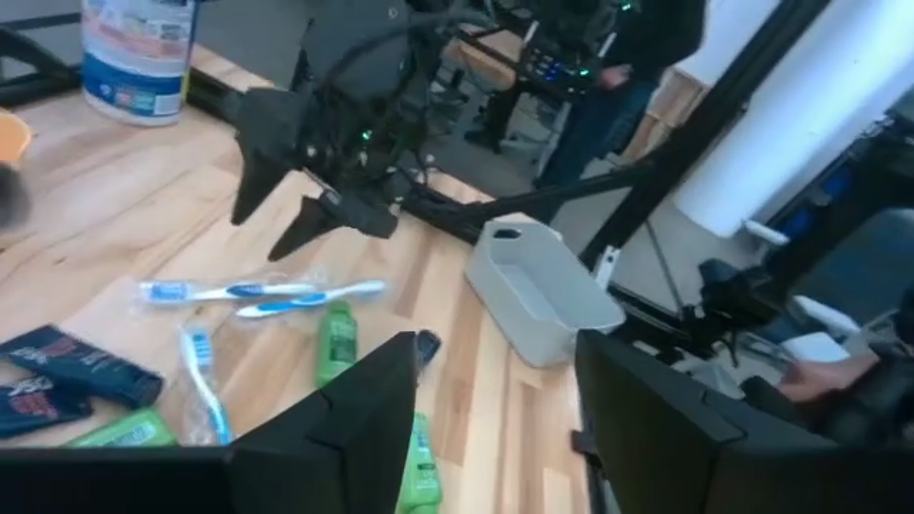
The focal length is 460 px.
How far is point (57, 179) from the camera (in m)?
0.462
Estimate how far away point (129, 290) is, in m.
0.406
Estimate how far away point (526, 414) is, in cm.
51.6
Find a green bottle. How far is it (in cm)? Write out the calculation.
Pixel: (337, 336)
Edge pixels: (317, 344), (357, 344)
Size in the image = 357 - 317 = 40 px
Real size ~ 3.7 cm
Distance = focal length * real size / size in the image = 460 * 3.7 / 40 = 42.5 cm
